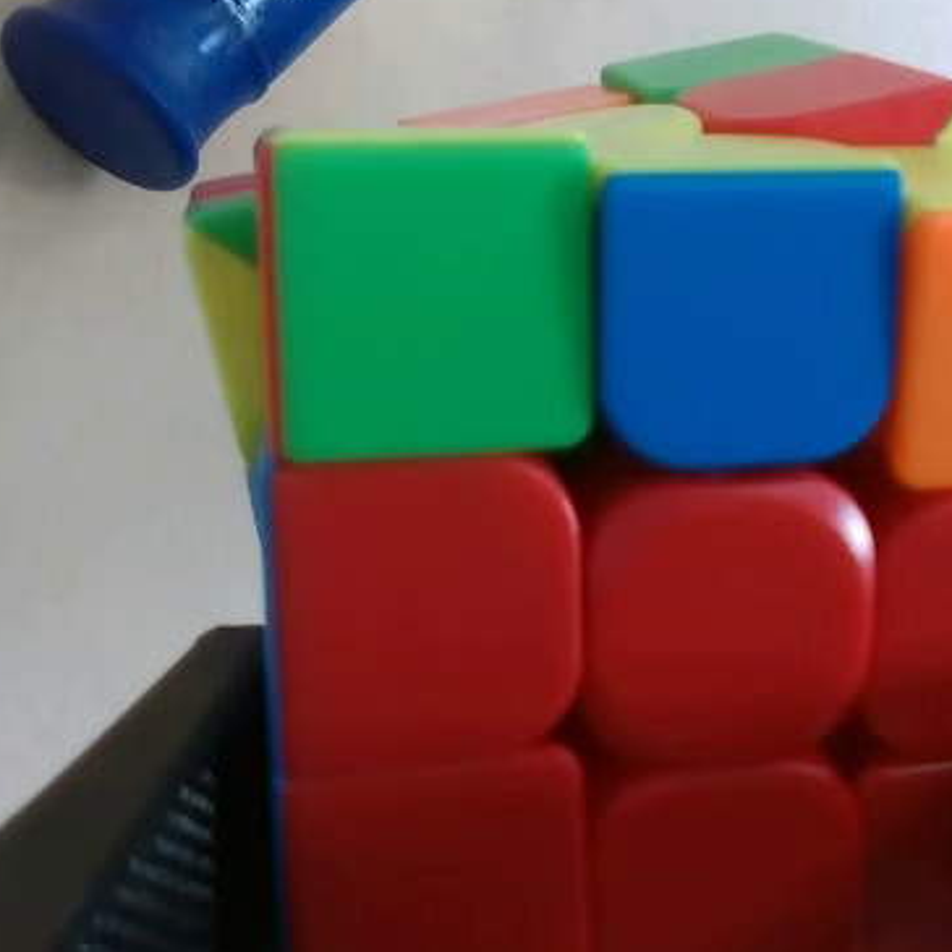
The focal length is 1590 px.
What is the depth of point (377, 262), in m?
0.079
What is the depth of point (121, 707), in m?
0.370
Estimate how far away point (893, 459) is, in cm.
8.9
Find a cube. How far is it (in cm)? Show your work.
Pixel: (427, 265)
Edges: (268, 299), (592, 286)
Apparent size = sqrt((592 - 268)^2 + (299 - 286)^2) = 324 px
Real size ≈ 1.6 cm
Distance = focal length * real size / apparent size = 1590 * 1.6 / 324 = 7.9 cm
